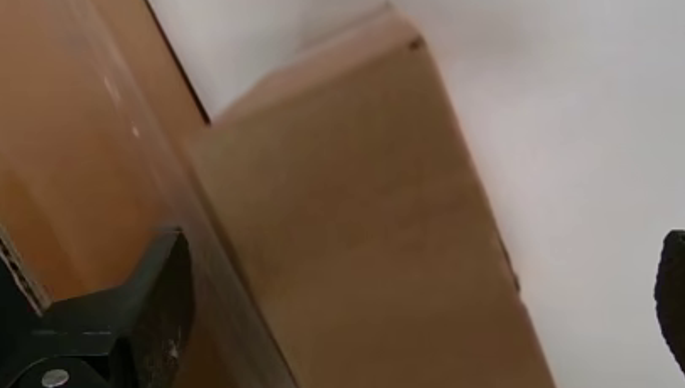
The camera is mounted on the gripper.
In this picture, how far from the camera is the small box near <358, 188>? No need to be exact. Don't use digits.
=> One hundred forty-nine millimetres.
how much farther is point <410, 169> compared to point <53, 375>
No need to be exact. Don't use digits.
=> Thirty-nine millimetres.
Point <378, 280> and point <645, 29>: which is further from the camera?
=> Point <645, 29>.
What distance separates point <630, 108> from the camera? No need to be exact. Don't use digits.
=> Three hundred forty-eight millimetres.
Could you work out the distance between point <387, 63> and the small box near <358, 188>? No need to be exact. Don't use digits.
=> Twenty-six millimetres.
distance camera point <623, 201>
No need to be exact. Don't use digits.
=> Three hundred sixty-five millimetres.
